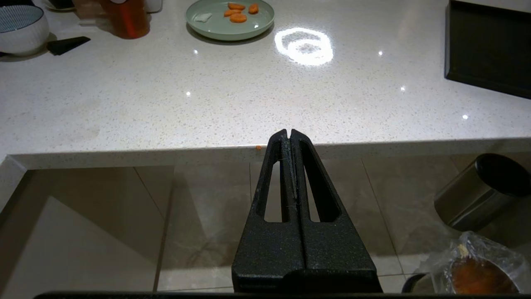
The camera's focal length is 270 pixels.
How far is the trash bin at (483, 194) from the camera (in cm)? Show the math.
True span ~ 21.8 cm
Edges: (466, 168), (498, 215)
Span in the image = sqrt((498 - 466)**2 + (215 - 168)**2) = 57 px
Depth = focal length * true span / span in the image = 270 * 21.8 / 57 = 103.3 cm
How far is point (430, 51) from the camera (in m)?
0.567
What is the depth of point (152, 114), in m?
0.416
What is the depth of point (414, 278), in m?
1.061
